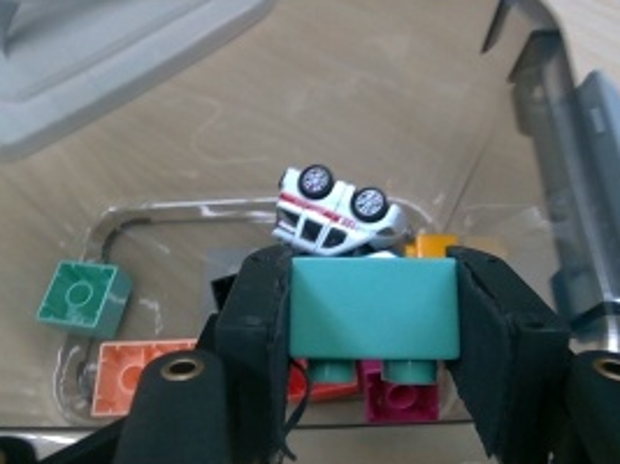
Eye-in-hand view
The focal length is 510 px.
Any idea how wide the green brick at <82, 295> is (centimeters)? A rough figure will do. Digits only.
4
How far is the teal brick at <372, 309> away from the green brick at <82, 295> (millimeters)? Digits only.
199
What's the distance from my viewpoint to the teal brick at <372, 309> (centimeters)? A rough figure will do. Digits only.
9
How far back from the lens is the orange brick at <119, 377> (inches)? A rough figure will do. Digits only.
9
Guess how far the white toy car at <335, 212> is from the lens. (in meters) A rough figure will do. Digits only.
0.23
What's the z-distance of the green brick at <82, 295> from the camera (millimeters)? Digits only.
244
